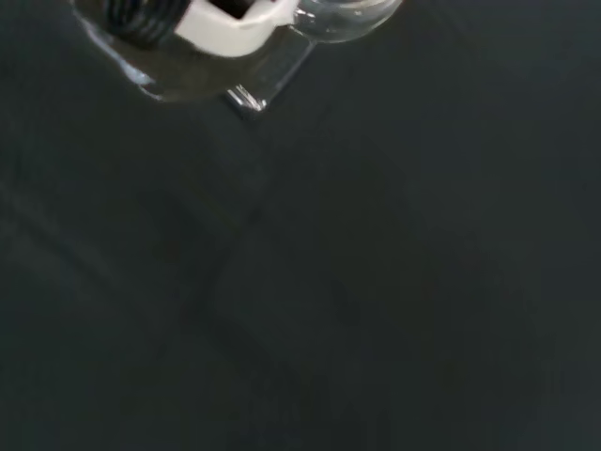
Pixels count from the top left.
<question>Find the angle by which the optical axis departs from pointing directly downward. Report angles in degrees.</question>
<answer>Approx. 38°.</answer>
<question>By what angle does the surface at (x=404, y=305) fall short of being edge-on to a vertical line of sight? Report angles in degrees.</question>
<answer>Approx. 90°.</answer>
